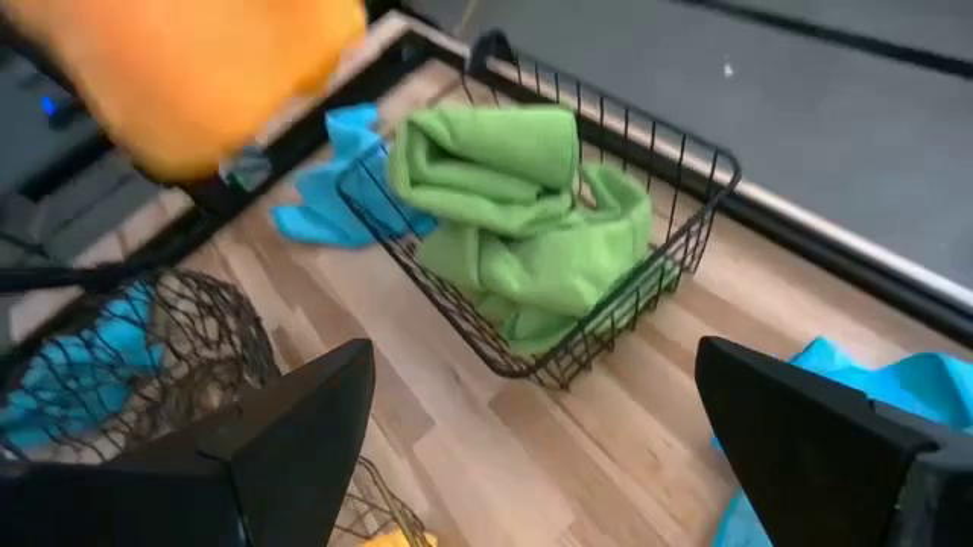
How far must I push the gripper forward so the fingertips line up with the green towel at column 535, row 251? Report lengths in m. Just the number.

0.279

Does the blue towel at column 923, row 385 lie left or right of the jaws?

right

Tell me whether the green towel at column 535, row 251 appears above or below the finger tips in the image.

above

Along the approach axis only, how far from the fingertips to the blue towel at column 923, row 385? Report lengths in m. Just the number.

0.178

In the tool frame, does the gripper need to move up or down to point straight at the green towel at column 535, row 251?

down

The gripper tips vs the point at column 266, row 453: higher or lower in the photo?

higher

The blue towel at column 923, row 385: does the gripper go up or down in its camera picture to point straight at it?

down

